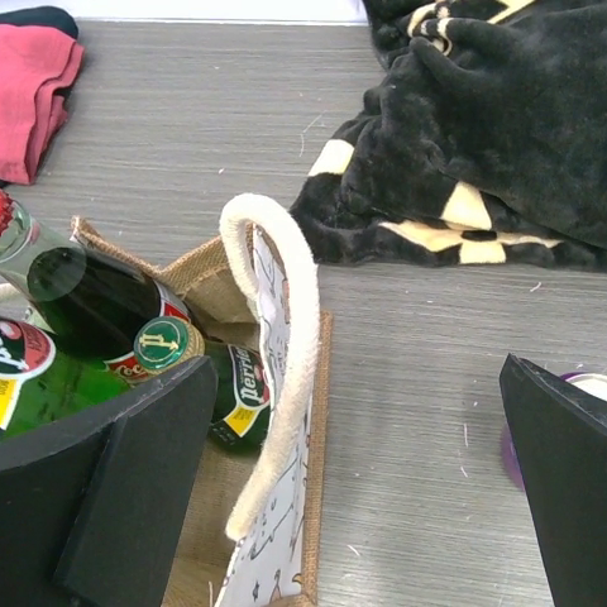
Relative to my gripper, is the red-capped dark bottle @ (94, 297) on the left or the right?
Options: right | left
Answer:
left
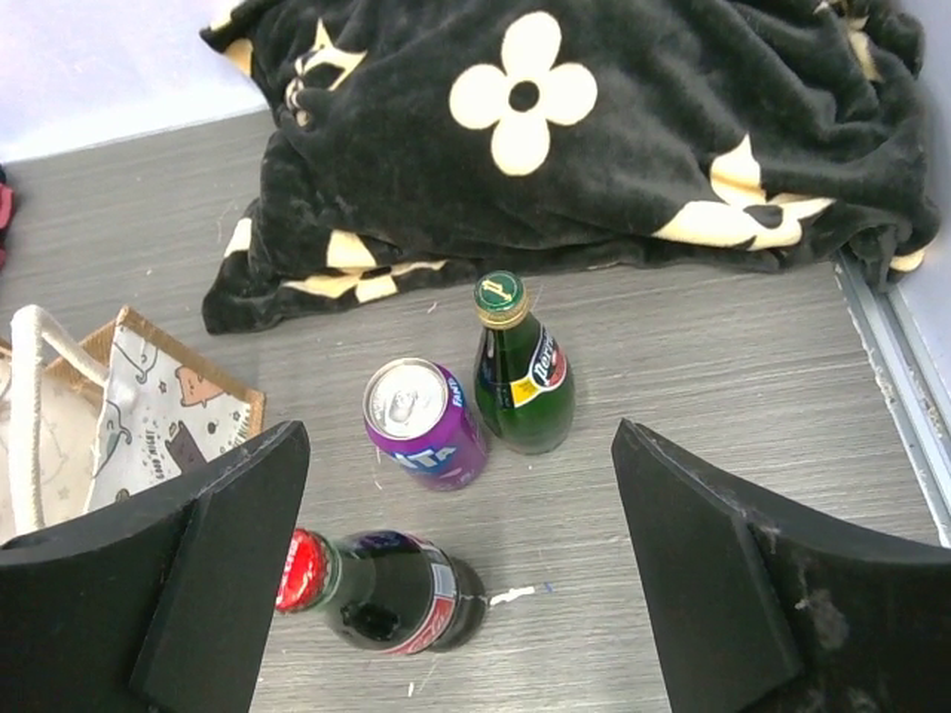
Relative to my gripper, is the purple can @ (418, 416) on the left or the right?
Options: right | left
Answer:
left
